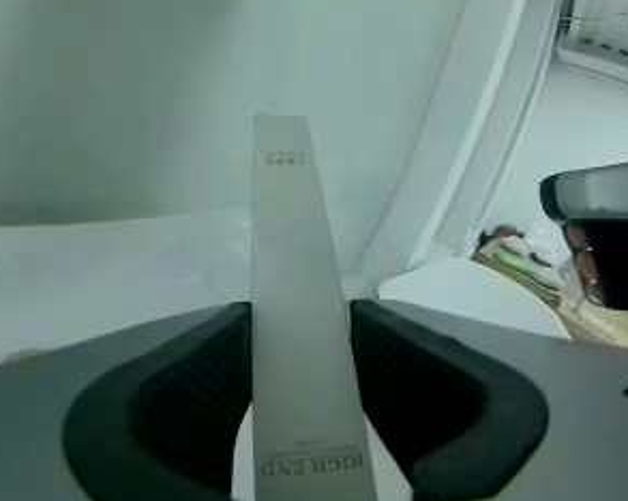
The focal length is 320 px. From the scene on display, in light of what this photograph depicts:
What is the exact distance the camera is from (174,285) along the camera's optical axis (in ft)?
0.931

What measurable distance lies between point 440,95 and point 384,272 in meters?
0.631

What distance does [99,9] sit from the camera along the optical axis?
20.5 cm

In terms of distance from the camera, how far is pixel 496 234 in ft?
11.558

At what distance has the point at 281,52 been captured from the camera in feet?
1.331

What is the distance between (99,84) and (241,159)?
0.800 feet

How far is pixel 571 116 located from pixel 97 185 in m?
4.528

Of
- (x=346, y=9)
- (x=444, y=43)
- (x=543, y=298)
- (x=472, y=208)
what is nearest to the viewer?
(x=346, y=9)

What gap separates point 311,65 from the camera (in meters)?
0.469

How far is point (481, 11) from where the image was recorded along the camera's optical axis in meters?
0.764

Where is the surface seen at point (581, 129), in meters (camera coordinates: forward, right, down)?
(3.049, 3.211, -1.195)

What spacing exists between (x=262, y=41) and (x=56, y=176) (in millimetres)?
309

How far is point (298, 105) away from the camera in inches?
19.98

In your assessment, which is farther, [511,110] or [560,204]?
[511,110]

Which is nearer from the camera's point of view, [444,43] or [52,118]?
[52,118]

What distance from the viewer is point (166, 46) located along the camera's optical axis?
10.93 inches

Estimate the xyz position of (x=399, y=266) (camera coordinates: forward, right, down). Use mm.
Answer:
(1130, 293, 61)

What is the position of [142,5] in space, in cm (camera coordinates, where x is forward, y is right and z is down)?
(23.0, -17.3, -23.1)

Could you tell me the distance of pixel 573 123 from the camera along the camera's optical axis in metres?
3.075

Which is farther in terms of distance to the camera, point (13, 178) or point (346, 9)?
point (346, 9)

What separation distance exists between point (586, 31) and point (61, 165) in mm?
4591

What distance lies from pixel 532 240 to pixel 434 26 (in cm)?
341.8

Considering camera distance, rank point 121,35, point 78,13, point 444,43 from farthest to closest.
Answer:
point 444,43
point 121,35
point 78,13
